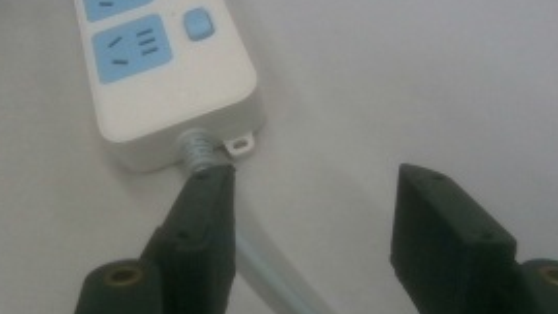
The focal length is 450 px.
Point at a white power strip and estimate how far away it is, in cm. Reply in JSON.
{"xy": [172, 71], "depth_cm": 19.7}
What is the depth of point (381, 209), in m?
0.189
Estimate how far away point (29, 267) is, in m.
0.192
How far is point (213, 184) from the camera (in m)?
0.092
